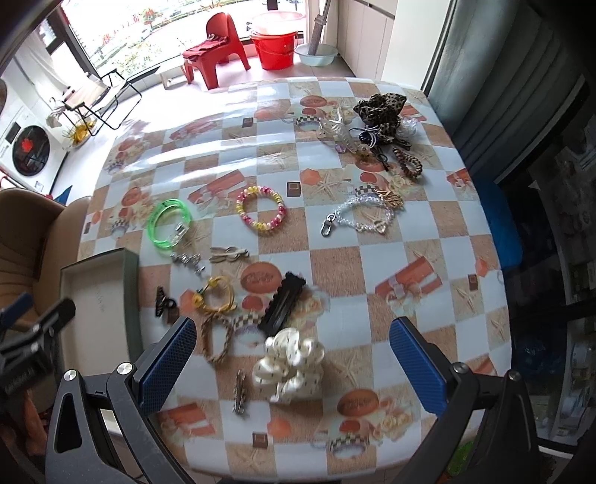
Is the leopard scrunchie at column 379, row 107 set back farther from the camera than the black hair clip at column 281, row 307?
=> Yes
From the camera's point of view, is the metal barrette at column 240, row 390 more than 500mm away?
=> No
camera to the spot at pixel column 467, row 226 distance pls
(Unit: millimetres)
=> 294mm
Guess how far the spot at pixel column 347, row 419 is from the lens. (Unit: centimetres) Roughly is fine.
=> 23cm
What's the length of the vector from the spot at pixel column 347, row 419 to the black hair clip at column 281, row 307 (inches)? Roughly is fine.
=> 7in
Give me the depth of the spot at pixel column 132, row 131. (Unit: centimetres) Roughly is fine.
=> 40cm
